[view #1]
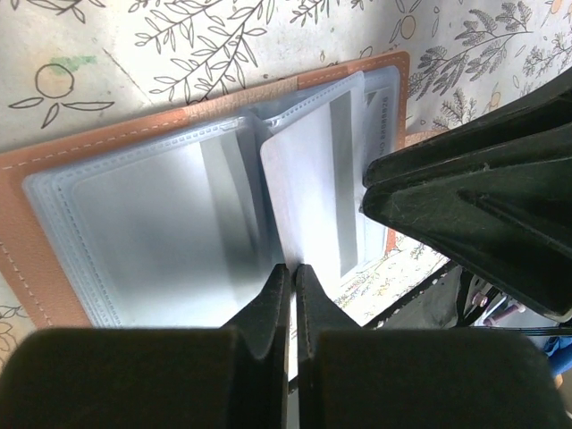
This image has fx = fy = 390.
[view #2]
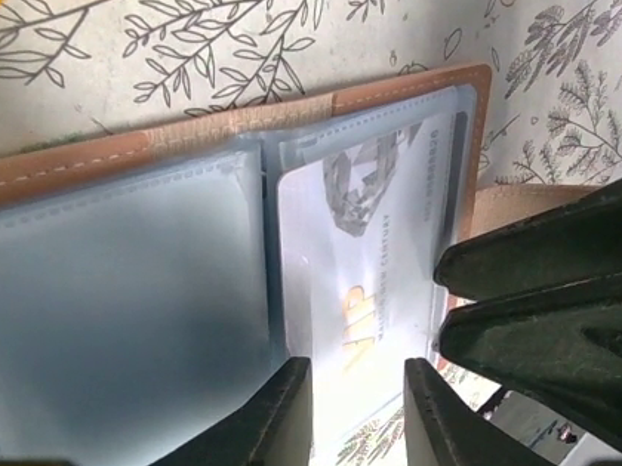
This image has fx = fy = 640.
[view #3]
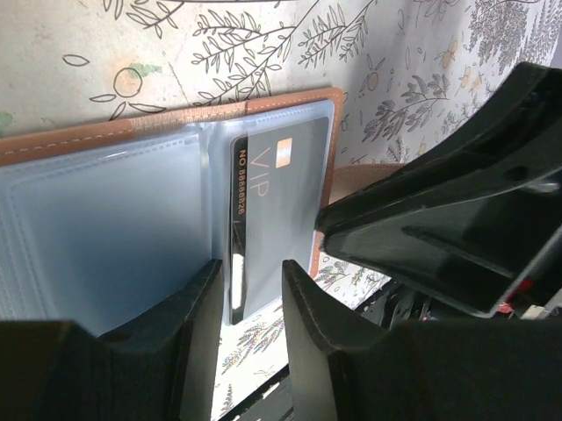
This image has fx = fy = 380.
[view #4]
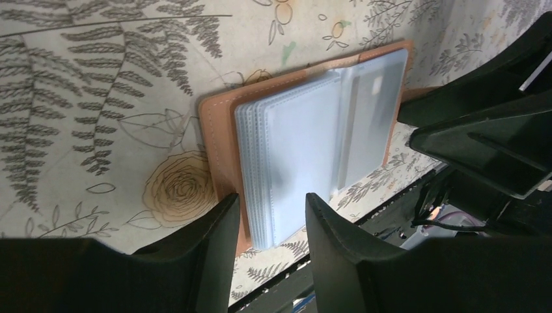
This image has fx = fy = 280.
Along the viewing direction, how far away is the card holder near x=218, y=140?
12.7 cm
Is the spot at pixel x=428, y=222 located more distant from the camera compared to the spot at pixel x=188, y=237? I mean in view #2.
yes
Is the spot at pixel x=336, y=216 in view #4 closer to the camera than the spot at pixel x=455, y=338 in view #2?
yes
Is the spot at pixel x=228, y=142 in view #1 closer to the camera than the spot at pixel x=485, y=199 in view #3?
yes
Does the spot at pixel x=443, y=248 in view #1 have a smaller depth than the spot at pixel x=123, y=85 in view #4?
no
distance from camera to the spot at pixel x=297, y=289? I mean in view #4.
25.8 cm
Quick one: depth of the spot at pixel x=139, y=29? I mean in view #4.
9.2 cm
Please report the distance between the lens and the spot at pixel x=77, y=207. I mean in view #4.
10.4 cm
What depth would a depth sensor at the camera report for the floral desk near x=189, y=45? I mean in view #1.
11.1 cm
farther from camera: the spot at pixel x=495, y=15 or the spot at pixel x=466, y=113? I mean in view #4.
the spot at pixel x=495, y=15
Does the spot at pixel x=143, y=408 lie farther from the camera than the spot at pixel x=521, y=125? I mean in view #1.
no
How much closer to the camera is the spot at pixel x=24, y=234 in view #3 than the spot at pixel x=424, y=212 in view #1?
4.3 cm
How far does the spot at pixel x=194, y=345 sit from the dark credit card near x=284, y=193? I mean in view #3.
9.6 cm
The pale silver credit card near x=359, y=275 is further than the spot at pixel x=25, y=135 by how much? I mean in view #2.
6.1 cm
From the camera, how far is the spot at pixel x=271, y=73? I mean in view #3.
14.1 cm
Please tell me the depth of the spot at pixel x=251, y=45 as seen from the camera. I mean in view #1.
12.2 cm
